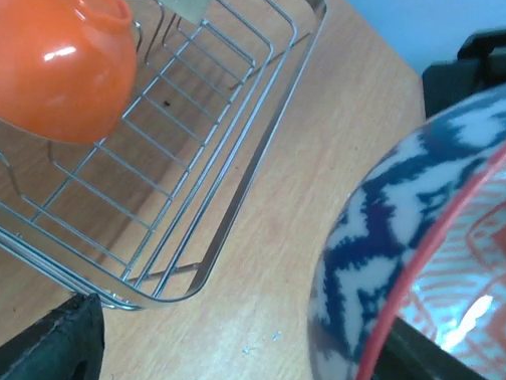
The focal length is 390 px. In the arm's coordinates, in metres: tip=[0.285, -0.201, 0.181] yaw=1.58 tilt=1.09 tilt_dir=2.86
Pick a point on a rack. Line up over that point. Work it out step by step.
Rack: at (104, 216)
Where the gripper would land: (78, 375)
Error right in the image ~ -0.003 m
Error up in the image ~ 0.100 m
Image right, in the arm's axes = (cos(yaw), sin(yaw)) = (cos(1.58), sin(1.58)) = (-0.009, 1.000)
Image up, in the arm's axes = (-sin(yaw), cos(yaw)) = (-1.000, -0.009)
Move = error right * image right + error up * image up = -0.003 * (-0.009, 1.000) + 0.100 * (-1.000, -0.009) = (-0.100, -0.004) m
New position = tip + move = (0.285, -0.201) + (-0.100, -0.004) = (0.185, -0.205) m
Distance to move = sqrt((-0.100)**2 + (-0.004)**2) = 0.100 m
Lined up already (within 0.02 m)? 0.100 >= 0.02, so no
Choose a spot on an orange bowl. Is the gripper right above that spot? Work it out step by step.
Orange bowl: at (17, 20)
Where the gripper would land: (78, 375)
Error right in the image ~ -0.076 m
Error up in the image ~ 0.122 m
Image right, in the arm's axes = (cos(yaw), sin(yaw)) = (cos(1.58), sin(1.58)) = (-0.009, 1.000)
Image up, in the arm's axes = (-sin(yaw), cos(yaw)) = (-1.000, -0.009)
Move = error right * image right + error up * image up = -0.076 * (-0.009, 1.000) + 0.122 * (-1.000, -0.009) = (-0.121, -0.077) m
New position = tip + move = (0.285, -0.201) + (-0.121, -0.077) = (0.164, -0.278) m
Distance to move = sqrt((-0.121)**2 + (-0.077)**2) = 0.143 m
Lined up (within 0.02 m)? 0.143 >= 0.02, so no
